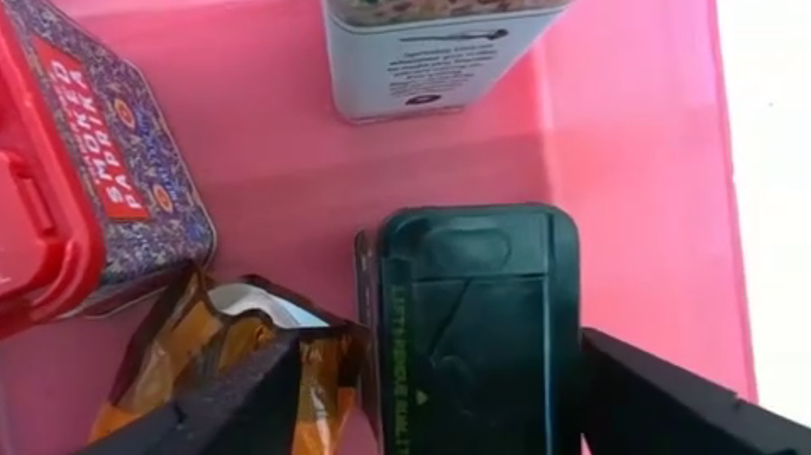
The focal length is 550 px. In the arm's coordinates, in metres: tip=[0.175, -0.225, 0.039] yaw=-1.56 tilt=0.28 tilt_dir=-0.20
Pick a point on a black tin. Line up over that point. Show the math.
Black tin: pixel (479, 367)
Going straight down, the gripper lands at: (436, 350)
Error right in the picture ≈ 0.001 m
Error up in the picture ≈ 0.005 m (measured parallel to the ground, though from here the point appears below the landing spot)
Picture right, in the arm's axes = (cos(yaw), sin(yaw)) = (cos(-1.56), sin(-1.56)) = (0.011, -1.000)
Picture up, in the arm's axes = (-sin(yaw), cos(yaw)) = (1.000, 0.011)
Move = error right * picture right + error up * picture up = 0.001 * (0.011, -1.000) + 0.005 * (1.000, 0.011) = (0.005, -0.001) m
Goal = tip + move = (0.175, -0.225) + (0.005, -0.001) = (0.180, -0.226) m
Length of the move = sqrt(0.005^2 + (-0.001)^2) = 0.005 m
Lined up to begin with (within 0.02 m)? 0.005 < 0.02, so yes
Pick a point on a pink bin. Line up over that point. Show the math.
Pink bin: pixel (652, 148)
Going straight down, the gripper lands at: (436, 350)
Error right in the picture ≈ 0.074 m
Error up in the picture ≈ 0.048 m
Picture right, in the arm's axes = (cos(yaw), sin(yaw)) = (cos(-1.56), sin(-1.56)) = (0.011, -1.000)
Picture up, in the arm's axes = (-sin(yaw), cos(yaw)) = (1.000, 0.011)
Move = error right * picture right + error up * picture up = 0.074 * (0.011, -1.000) + 0.048 * (1.000, 0.011) = (0.049, -0.073) m
Goal = tip + move = (0.175, -0.225) + (0.049, -0.073) = (0.224, -0.298) m
Length of the move = sqrt(0.049^2 + (-0.073)^2) = 0.088 m
Lined up to begin with (within 0.02 m)? 0.088 >= 0.02, so no
